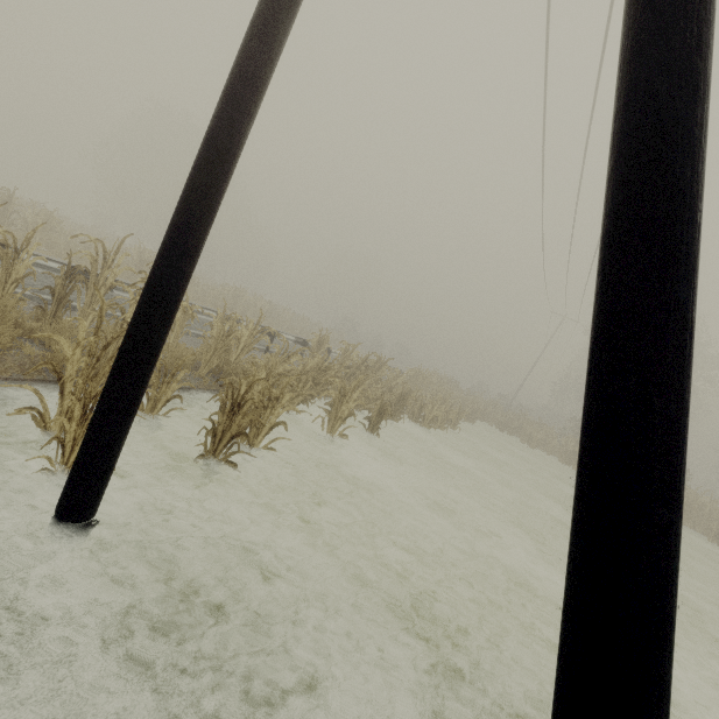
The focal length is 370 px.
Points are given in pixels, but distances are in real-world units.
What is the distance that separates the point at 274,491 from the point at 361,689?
310cm

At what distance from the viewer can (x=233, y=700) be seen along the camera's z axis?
8.54ft

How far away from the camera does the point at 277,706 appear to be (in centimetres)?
269

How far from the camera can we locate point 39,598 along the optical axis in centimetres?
269

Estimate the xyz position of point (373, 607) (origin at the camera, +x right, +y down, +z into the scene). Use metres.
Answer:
(0.16, 2.83, 4.19)

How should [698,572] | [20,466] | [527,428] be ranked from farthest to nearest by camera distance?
[527,428], [698,572], [20,466]

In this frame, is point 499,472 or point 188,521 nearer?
point 188,521

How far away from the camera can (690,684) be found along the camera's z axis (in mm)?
5576

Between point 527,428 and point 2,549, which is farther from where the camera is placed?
point 527,428

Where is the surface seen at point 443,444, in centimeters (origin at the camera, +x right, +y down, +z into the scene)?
(357, 364, 1579)

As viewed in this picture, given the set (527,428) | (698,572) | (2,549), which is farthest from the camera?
(527,428)

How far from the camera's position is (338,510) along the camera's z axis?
615 cm

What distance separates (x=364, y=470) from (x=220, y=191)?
7.10 metres

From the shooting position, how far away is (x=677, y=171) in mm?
1127

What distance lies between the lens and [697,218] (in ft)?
3.69

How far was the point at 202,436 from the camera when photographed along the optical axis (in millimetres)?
6568

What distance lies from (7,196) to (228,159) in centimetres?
1782

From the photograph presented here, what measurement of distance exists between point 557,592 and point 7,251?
10313 millimetres

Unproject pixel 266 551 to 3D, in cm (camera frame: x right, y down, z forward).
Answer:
(-109, 225, 431)

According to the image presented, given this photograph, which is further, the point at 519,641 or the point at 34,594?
the point at 519,641

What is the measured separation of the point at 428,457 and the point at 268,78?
11.5 meters
